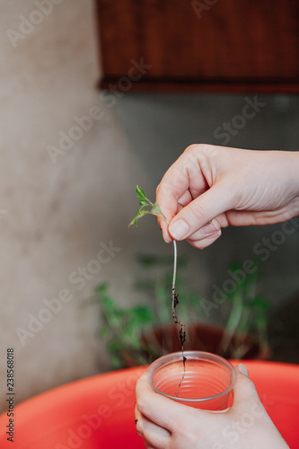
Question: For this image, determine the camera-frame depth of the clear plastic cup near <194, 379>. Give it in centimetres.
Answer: Around 49.2 centimetres

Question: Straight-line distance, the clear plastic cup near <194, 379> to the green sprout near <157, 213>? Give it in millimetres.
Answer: Around 137 millimetres

